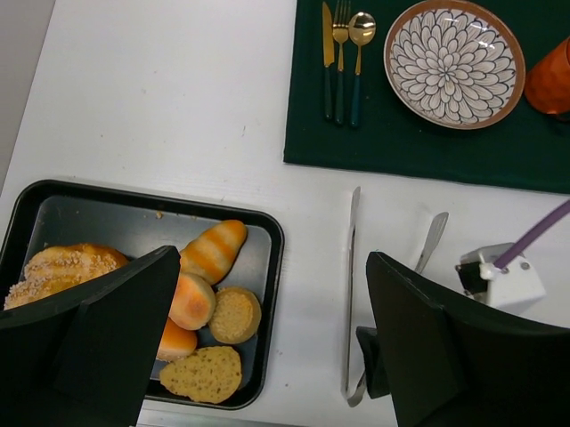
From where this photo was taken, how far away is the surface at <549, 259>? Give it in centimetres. 48.4 cm
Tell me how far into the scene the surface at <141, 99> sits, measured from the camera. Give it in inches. 19.4 in
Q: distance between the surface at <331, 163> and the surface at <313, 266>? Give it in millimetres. 143 mm
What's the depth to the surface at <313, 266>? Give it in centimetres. 46.3 cm
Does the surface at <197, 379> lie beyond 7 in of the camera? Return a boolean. true
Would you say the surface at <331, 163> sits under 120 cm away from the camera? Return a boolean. true
